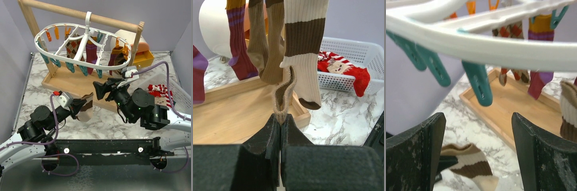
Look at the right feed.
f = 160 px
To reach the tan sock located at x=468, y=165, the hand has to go left.
